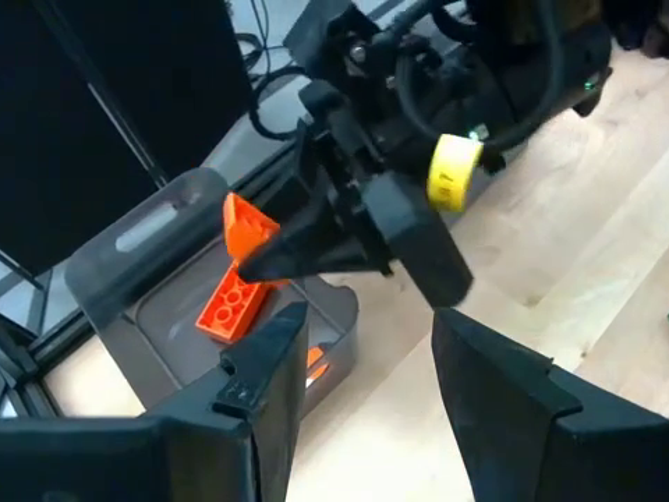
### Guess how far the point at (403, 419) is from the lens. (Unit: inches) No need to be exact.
Roughly 12 inches

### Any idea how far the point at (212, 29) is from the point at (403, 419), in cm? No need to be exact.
Roughly 146 centimeters

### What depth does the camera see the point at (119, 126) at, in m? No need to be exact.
Roughly 1.28 meters

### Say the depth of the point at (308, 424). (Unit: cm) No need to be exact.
Roughly 32 centimeters

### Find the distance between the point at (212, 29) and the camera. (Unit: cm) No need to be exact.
Roughly 144 centimeters

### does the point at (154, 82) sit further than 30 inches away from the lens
Yes

